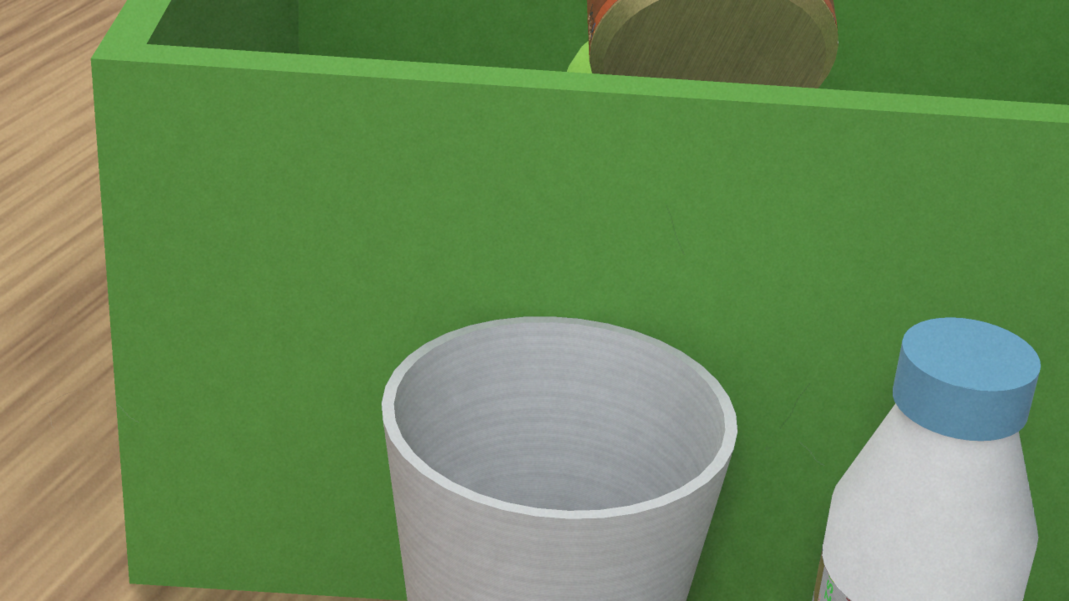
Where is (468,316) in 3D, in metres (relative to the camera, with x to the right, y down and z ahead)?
(-0.018, 0.004, 0.470)

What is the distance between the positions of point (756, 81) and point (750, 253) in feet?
0.270

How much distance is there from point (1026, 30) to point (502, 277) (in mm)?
360

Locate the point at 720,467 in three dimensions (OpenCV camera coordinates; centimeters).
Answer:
(4.4, 4.0, 41.3)

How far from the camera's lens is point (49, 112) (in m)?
0.799

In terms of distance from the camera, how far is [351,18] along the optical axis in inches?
28.87

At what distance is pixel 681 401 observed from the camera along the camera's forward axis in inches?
17.95

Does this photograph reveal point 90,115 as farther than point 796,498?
Yes

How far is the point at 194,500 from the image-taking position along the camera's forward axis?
1.653 feet

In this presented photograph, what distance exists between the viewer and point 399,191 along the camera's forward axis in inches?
17.76

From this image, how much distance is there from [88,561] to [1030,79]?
44.4cm

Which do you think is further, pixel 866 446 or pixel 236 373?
pixel 236 373

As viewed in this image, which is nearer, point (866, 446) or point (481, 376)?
point (866, 446)

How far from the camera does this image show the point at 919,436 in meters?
0.381

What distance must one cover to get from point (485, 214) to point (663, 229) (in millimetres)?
47

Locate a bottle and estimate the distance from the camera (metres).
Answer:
(940, 477), 0.379 metres

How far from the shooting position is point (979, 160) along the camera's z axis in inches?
17.44

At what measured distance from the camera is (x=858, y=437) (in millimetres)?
488
